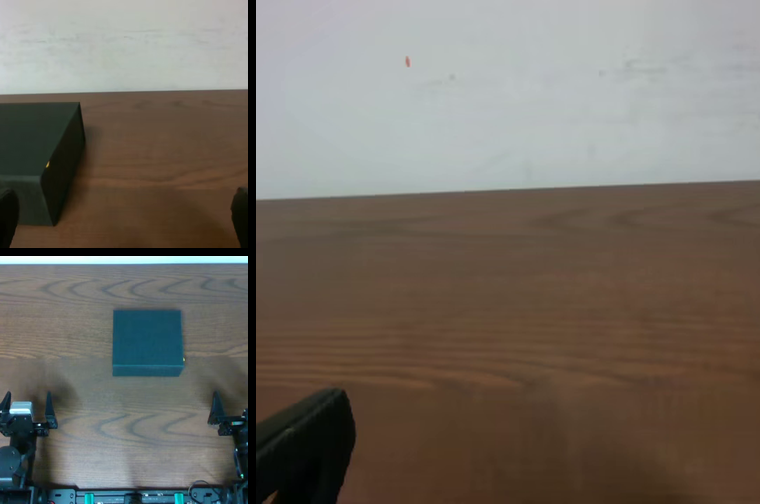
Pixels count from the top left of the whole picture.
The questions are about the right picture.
What's the range from the camera to the white wall at (568,84)? [m]
Maybe 0.557 m.

For my depth test, please say which of the spot at (689,456) and the spot at (557,349) is the farther object.
The spot at (557,349) is the more distant one.

How much distance separates the camera from the spot at (307,465)? [m]
Close to 0.084 m.

The spot at (402,275) and the spot at (579,74): which is further from the camera?
My answer is the spot at (579,74).

Work out how far the spot at (542,252) is from the camera's viewpoint. [m]
It's roughly 0.478 m from the lens.

Calculate the distance from the spot at (542,252) to the white wall at (568,84). [m]
0.225 m or so.

What's the camera depth reading for the spot at (361,210)? [m]
0.628 m from the camera.

Between the spot at (689,456) and the spot at (579,74), what's the distance? [m]
About 0.447 m, straight-line.

